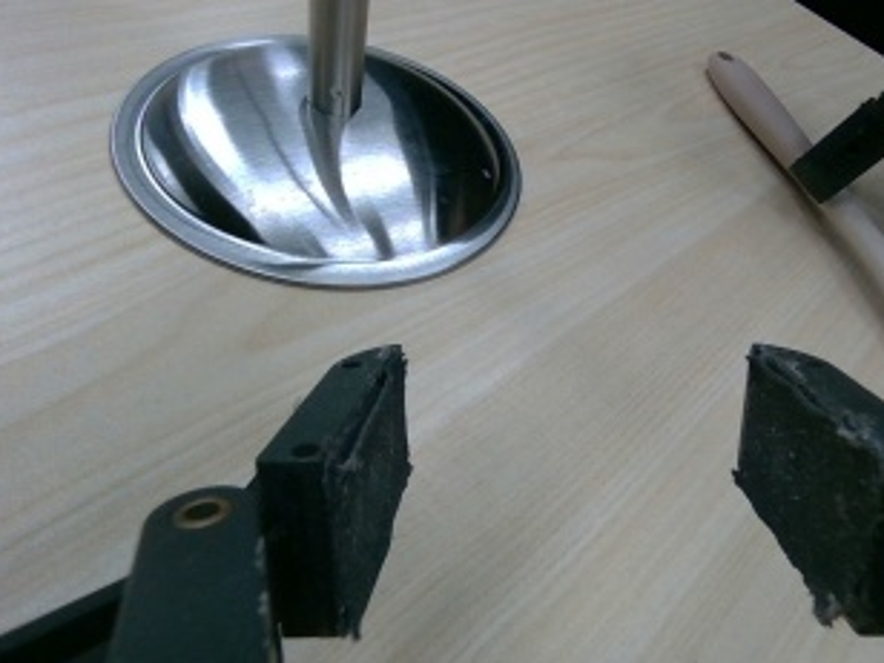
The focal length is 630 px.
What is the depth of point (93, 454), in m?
0.149
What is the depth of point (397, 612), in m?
0.146
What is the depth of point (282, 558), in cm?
6.9
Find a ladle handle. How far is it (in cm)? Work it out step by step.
Location: (337, 93)
Endpoints: (311, 58), (363, 58)
Size in the image = 363 - 311 = 52 px
Physical size: about 1.7 cm
Depth = focal length * physical size / size in the image = 630 * 1.7 / 52 = 20.6 cm
